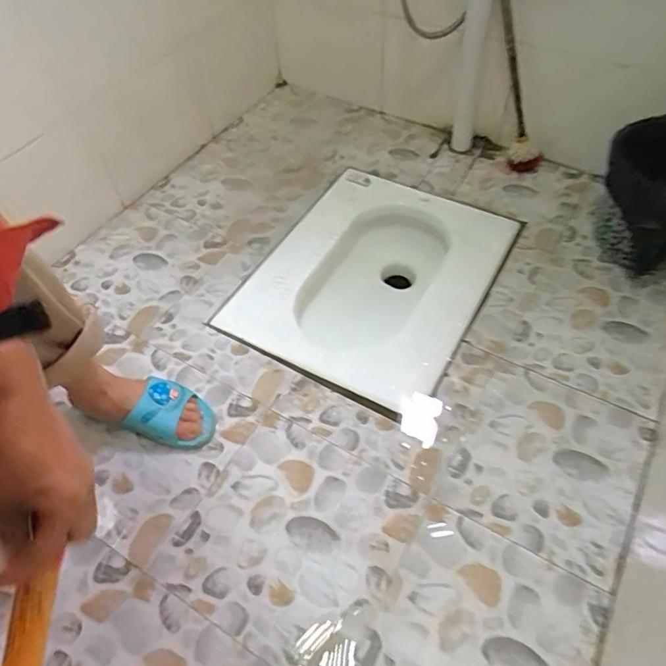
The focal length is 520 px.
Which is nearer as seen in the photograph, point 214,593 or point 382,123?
point 214,593

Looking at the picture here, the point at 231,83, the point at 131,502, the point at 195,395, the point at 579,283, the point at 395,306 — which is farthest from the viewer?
the point at 231,83

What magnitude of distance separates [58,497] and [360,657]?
0.490m

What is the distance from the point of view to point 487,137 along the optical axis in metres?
1.299

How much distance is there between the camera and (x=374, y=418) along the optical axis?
87.6cm

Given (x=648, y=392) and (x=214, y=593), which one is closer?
(x=214, y=593)

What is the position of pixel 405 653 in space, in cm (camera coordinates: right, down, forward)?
(9.1, 40.6, 65.8)

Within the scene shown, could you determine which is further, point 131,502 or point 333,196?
point 333,196

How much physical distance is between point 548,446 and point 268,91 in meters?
1.213

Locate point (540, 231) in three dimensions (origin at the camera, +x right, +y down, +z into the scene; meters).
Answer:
(0.454, -0.223, 1.136)

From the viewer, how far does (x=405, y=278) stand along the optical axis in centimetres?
127.7

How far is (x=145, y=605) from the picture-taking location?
70.3cm

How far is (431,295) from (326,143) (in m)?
0.511

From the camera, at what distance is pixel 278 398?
2.965ft

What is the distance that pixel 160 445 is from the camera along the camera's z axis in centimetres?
84.5

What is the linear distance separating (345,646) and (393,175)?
3.325 ft

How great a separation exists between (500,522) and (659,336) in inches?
18.31

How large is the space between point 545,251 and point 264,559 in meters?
0.829

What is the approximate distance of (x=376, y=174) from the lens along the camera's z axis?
51.35 inches

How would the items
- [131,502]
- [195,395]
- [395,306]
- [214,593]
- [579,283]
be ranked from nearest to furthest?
[214,593] → [131,502] → [195,395] → [579,283] → [395,306]

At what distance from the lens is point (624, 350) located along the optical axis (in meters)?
0.929

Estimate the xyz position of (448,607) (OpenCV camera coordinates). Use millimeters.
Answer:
(153, 364, 689)

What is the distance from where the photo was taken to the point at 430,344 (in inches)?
39.12
